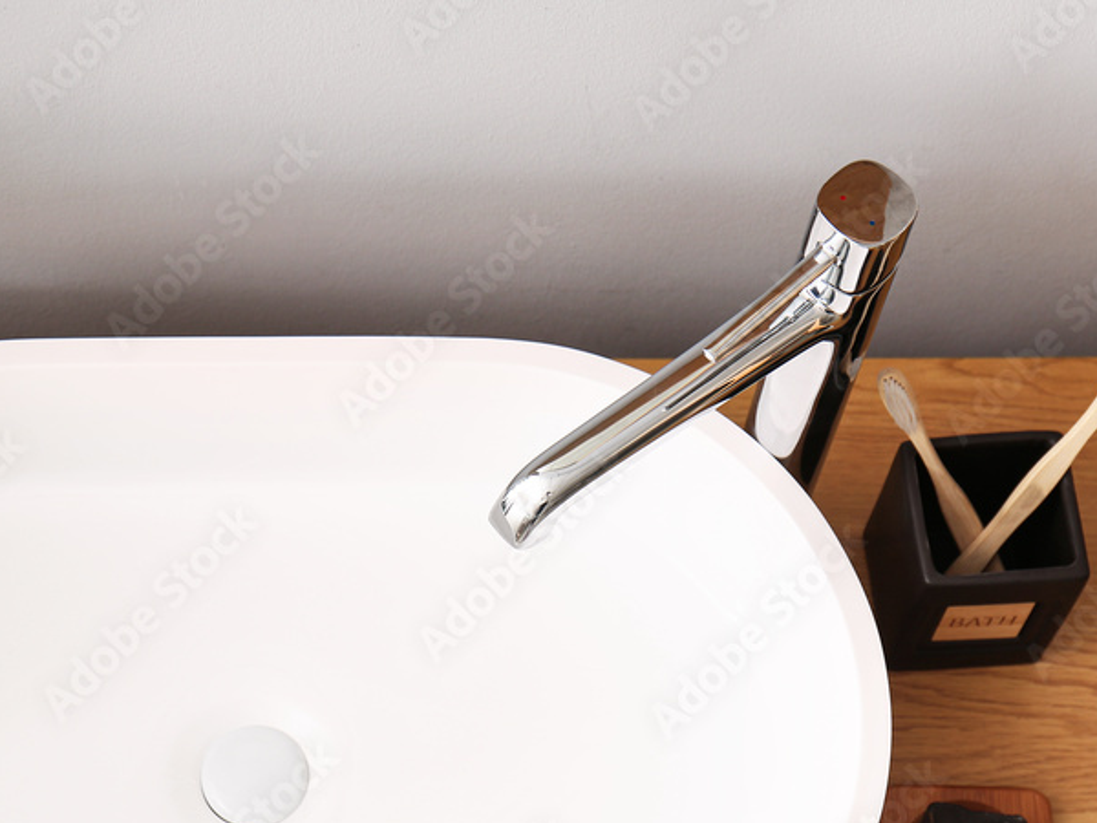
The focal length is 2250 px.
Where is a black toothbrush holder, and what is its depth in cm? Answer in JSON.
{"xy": [980, 597], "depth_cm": 97.1}
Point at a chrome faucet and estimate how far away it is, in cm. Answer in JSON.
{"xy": [752, 352], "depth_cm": 87.9}
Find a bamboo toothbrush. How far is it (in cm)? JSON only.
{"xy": [1061, 458], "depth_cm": 96.0}
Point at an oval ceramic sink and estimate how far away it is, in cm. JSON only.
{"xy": [161, 604], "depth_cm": 104.0}
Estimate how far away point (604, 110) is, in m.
1.02
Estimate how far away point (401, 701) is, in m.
1.02
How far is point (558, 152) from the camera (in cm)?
104.3
